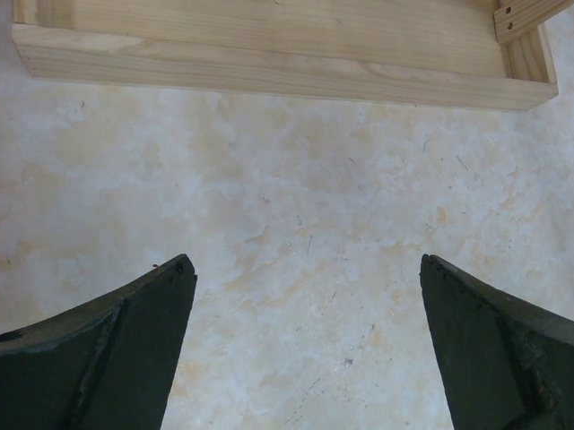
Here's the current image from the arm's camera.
Along the camera's viewing axis, the spot at column 86, row 130 is 13 inches out.
In camera coordinates, the spot at column 47, row 388 has a depth of 3 inches.
The distance between the lens and the spot at column 414, row 100 is 17 inches.
